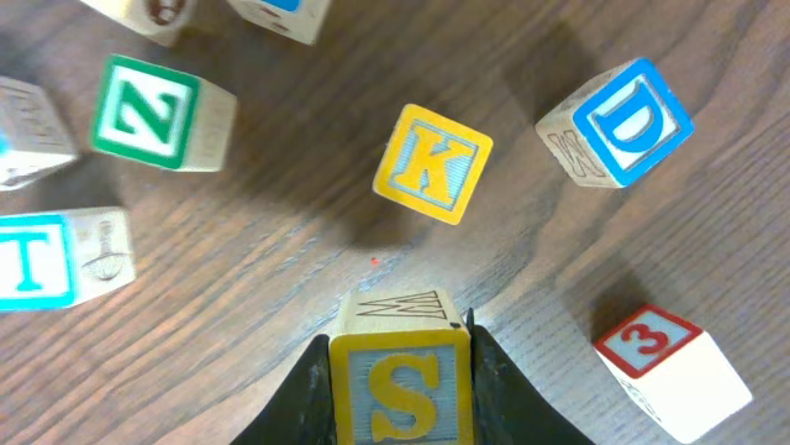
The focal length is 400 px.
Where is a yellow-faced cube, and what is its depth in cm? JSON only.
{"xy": [437, 152], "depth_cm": 12.6}
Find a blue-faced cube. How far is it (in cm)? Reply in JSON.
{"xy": [619, 125], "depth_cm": 12.6}
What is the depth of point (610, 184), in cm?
13.3
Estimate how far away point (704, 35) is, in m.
0.154
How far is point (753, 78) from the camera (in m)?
0.156
